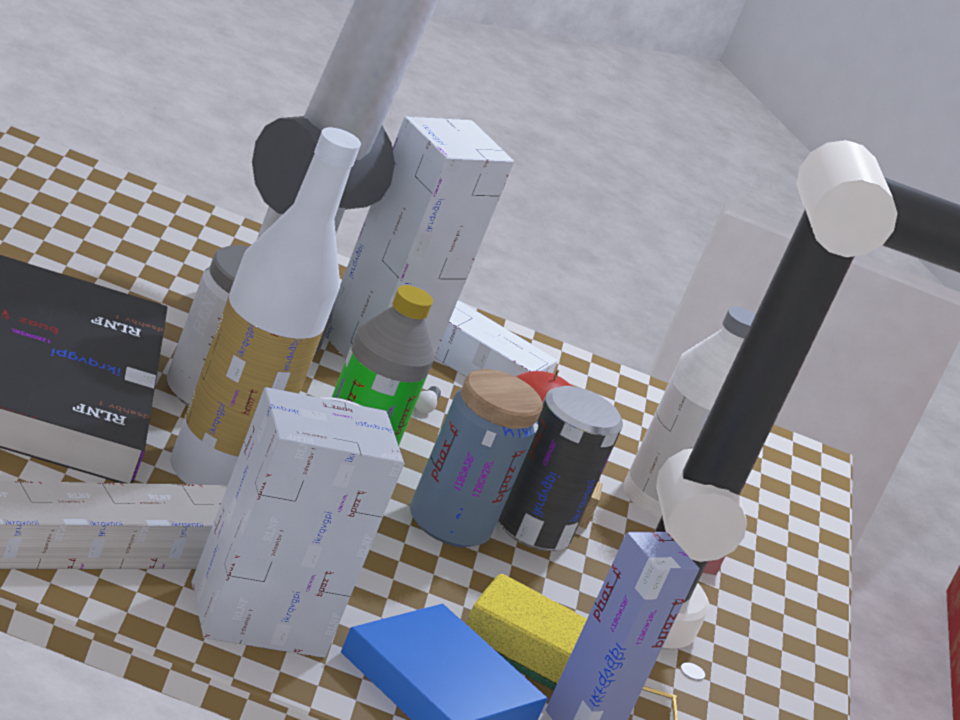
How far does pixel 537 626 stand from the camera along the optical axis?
6.788 feet

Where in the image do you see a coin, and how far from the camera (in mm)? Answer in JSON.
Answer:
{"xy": [692, 671], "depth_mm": 2157}

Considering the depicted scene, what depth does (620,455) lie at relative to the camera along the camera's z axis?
7.967 feet

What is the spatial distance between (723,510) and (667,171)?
3.018m

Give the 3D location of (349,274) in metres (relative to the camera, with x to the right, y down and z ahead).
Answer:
(-0.112, -0.074, 2.393)

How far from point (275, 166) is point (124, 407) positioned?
27.8cm

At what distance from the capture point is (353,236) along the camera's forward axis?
438.4 centimetres

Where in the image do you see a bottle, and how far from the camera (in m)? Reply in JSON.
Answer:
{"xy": [390, 359], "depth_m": 2.193}

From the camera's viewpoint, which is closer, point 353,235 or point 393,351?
point 393,351

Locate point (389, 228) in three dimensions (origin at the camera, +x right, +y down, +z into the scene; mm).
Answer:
(-77, -111, 2348)

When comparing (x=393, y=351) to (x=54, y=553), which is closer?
(x=54, y=553)

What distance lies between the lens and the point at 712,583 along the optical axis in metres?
2.292

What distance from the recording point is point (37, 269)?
226.9 cm

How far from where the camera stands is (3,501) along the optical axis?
1.949 metres

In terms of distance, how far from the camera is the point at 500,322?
2570 mm

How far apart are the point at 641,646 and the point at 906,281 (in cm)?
169.7

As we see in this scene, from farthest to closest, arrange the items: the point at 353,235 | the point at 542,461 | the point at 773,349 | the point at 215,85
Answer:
the point at 215,85 > the point at 353,235 > the point at 542,461 > the point at 773,349

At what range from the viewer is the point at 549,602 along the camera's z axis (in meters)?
2.105

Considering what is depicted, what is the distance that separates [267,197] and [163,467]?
0.282 m
